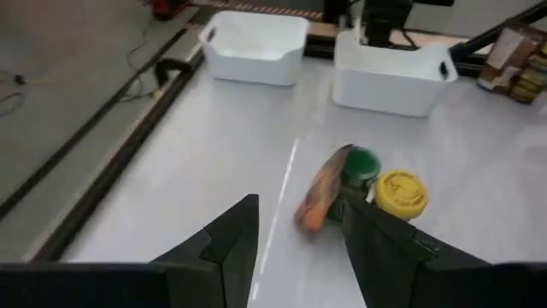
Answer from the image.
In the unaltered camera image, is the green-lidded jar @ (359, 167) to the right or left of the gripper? Right.
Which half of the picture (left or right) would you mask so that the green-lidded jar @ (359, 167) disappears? Right.
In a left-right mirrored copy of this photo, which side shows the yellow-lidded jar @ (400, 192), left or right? Left.
